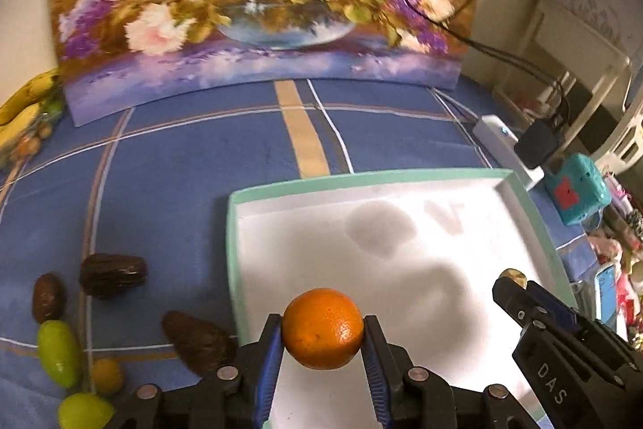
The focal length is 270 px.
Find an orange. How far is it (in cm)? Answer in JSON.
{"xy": [323, 324], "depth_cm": 10.0}
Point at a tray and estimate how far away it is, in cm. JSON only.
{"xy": [417, 246], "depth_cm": 21.0}
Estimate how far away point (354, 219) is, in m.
0.21
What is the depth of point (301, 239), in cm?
19.9
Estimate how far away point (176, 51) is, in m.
0.23
